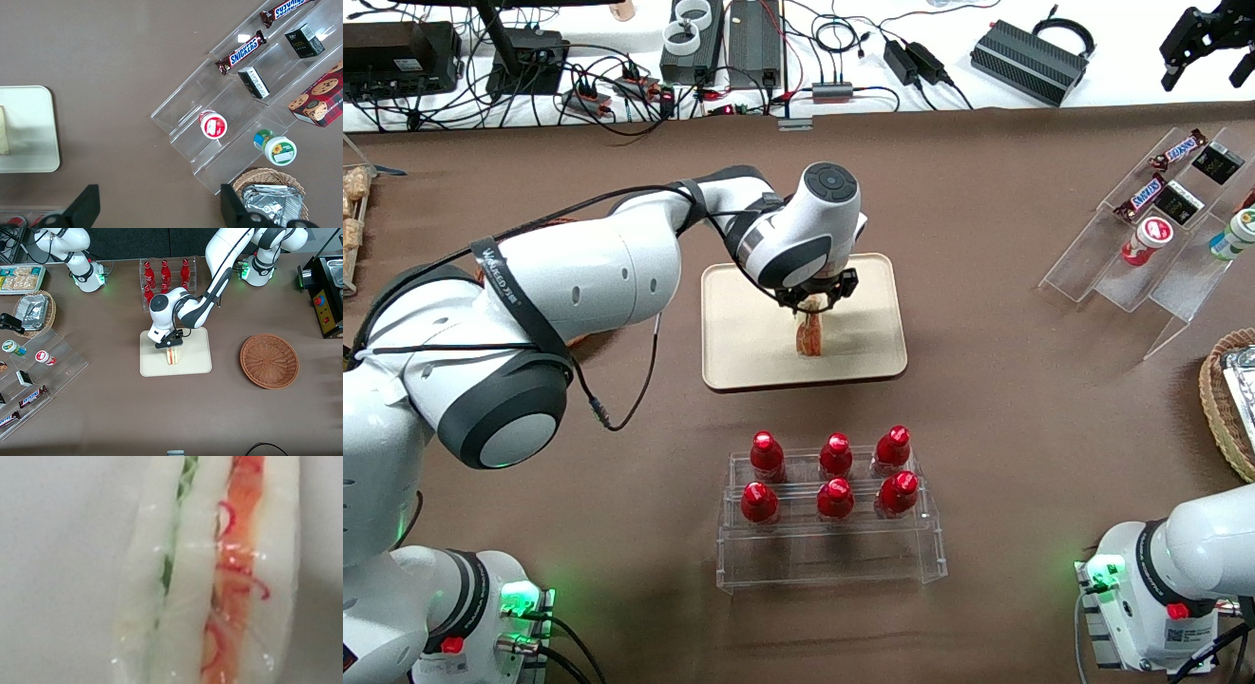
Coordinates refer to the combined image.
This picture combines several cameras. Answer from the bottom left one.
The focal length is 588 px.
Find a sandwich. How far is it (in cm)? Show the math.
Location: (210, 609)
Edges: (113, 627), (285, 646)
Apparent span = √((285 - 113)² + (646 - 627)²) = 173 px
Real span ≈ 4.8 cm
Distance = focal length · real span / apparent span = 588 · 4.8 / 173 = 16.3 cm
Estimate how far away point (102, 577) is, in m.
0.239
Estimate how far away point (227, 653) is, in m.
0.153
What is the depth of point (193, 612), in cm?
15.7
